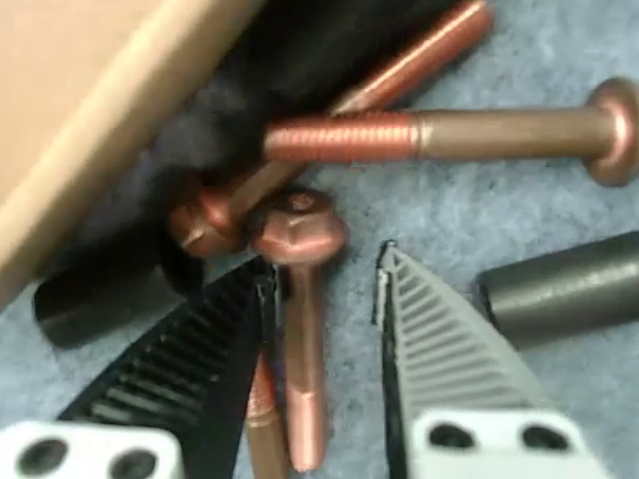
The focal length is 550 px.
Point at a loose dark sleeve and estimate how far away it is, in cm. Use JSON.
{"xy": [576, 285], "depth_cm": 11.1}
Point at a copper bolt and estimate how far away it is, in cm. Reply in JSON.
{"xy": [303, 350], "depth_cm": 12.7}
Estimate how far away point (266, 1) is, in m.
0.101
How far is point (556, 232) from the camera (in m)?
0.122
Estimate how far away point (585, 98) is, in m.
0.112
